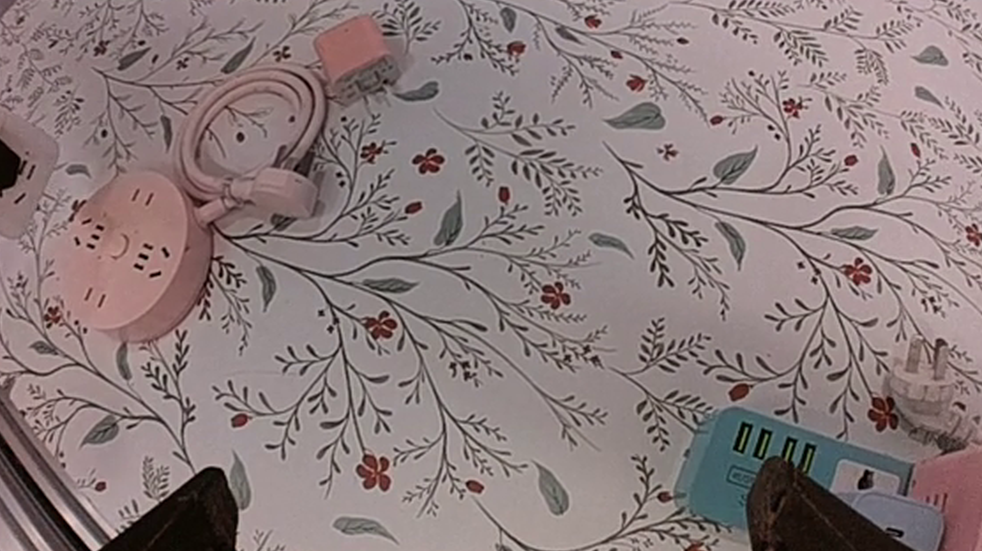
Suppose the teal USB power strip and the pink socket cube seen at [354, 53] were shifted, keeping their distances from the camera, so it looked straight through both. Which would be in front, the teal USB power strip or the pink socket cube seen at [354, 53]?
The teal USB power strip
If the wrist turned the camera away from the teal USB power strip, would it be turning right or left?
Left
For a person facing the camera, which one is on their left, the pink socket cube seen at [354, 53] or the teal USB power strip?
The teal USB power strip
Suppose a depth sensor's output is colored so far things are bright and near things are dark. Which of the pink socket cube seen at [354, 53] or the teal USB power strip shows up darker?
The teal USB power strip
